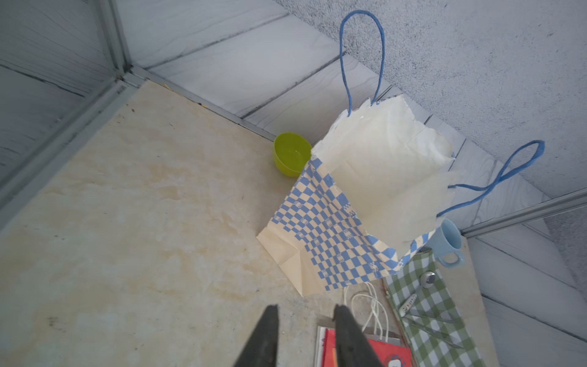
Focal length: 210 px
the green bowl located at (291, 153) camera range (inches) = 20.5
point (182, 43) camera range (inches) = 15.3
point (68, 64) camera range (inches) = 13.5
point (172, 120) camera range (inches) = 17.2
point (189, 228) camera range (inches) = 14.6
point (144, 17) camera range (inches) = 14.1
